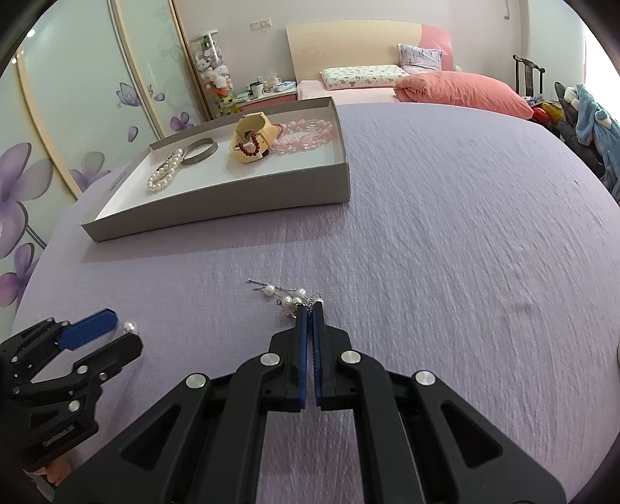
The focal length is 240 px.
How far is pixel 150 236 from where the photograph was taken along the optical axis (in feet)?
0.672

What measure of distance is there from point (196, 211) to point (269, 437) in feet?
0.582

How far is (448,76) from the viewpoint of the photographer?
809 millimetres

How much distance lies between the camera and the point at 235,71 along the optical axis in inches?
63.65

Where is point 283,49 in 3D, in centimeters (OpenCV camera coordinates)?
(-22.4, -173.8, 150.2)

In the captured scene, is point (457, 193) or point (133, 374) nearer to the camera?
point (133, 374)

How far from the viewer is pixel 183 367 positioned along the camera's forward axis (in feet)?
0.389

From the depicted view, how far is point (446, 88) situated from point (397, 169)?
104.0cm

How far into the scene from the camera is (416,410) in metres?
0.057

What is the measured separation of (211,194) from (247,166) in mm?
90

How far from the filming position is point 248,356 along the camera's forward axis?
120 millimetres

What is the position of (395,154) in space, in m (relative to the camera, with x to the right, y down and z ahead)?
(0.089, -0.102, 0.224)

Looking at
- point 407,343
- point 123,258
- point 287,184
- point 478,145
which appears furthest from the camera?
point 478,145

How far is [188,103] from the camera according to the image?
153.2cm

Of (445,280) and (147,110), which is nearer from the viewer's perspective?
(445,280)

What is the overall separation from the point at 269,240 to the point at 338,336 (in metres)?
0.098

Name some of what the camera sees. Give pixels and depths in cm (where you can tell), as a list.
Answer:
- purple bedspread (446, 233): 15.1 cm
- pearl chain (285, 296)

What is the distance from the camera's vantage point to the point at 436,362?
101 millimetres
